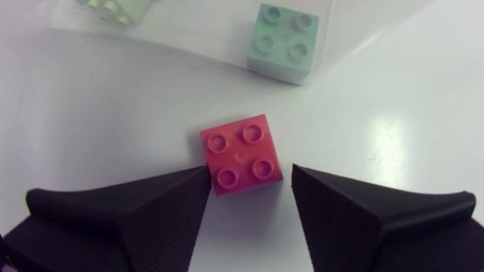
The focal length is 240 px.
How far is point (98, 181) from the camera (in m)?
0.122
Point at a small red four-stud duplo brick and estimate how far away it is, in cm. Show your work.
Pixel: (241, 151)
Edge pixels: (207, 164), (273, 146)
Size in pixels = √((273 − 207)² + (164 − 146)²) = 68 px
True size ≈ 3.3 cm
Depth = focal length × true size / size in pixels = 240 × 3.3 / 68 = 11.6 cm
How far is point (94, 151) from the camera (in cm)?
12.5
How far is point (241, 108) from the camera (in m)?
0.129
